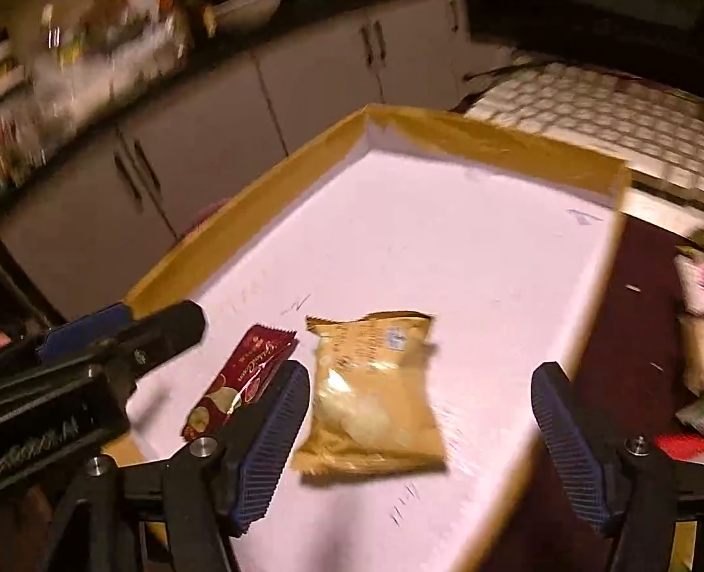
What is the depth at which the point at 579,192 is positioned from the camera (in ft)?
0.82

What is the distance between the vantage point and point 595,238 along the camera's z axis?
0.22 m

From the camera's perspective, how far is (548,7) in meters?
0.30

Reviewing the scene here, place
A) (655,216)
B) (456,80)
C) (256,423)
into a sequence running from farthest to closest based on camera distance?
(456,80)
(655,216)
(256,423)

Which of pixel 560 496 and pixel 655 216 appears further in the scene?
pixel 655 216

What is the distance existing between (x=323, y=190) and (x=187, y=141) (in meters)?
0.75

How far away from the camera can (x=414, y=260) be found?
0.810 ft

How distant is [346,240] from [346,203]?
0.138 feet

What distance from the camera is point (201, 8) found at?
73.7 cm

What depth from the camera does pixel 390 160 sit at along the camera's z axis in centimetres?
33.1

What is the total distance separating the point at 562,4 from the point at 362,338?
0.38m

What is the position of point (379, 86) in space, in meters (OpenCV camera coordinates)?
(0.073, -0.651, 1.197)

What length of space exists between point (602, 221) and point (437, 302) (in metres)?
0.13

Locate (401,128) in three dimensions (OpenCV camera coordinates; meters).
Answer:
(0.040, -0.135, 0.323)

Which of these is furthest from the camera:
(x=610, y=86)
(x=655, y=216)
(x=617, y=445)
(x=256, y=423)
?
(x=610, y=86)

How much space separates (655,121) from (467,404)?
29.1 centimetres

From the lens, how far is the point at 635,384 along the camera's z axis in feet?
0.53

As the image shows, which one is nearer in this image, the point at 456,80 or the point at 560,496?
the point at 560,496

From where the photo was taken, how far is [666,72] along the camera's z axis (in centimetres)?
25.4

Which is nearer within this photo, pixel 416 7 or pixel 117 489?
pixel 117 489

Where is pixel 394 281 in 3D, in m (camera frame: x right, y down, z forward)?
(0.026, -0.003, 0.240)

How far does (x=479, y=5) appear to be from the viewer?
35.3cm

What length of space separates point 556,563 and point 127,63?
1.12 metres
